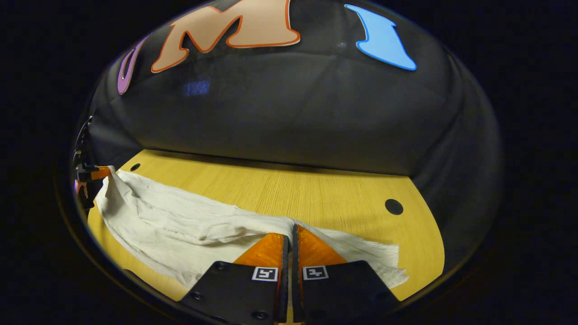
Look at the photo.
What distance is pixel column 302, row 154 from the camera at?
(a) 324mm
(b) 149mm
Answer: (a)
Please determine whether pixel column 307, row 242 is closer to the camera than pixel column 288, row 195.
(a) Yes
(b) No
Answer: (a)
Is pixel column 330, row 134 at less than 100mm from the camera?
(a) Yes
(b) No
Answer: (b)
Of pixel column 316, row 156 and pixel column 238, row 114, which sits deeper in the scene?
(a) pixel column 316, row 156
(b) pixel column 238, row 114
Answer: (a)
